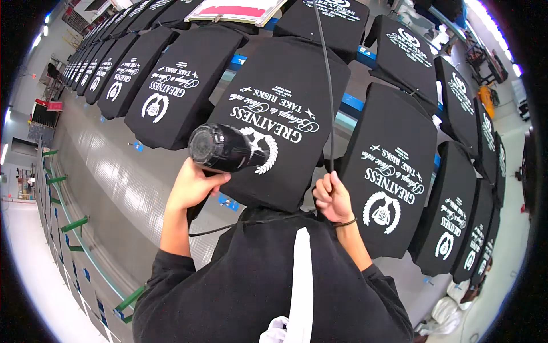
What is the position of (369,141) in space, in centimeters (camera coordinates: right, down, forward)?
(35.6, -10.7, 54.6)

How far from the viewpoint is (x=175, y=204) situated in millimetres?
282

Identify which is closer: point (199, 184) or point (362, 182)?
point (199, 184)

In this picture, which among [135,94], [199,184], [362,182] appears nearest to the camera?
[199,184]

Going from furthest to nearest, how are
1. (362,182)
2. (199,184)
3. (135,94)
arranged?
1. (135,94)
2. (362,182)
3. (199,184)

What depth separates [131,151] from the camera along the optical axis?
1.571 meters

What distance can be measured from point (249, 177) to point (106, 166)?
2.407 meters

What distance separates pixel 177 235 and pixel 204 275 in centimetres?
11.1

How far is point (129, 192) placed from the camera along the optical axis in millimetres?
1548

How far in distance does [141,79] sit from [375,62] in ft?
4.003

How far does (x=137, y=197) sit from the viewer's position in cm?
153.0

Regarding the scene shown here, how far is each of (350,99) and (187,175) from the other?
2.165 feet

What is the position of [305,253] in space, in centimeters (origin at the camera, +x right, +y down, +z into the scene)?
(5.9, 13.2, 26.0)

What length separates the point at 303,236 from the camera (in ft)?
1.035

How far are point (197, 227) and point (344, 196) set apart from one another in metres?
1.355

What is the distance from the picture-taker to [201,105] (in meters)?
0.660

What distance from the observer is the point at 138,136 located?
633mm

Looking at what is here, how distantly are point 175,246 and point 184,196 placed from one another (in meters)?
0.108

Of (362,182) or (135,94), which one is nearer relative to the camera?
(362,182)

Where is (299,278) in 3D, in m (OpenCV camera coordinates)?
(0.039, 0.133, 0.189)

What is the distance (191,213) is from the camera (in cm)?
33.5

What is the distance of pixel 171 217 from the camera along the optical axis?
0.927ft
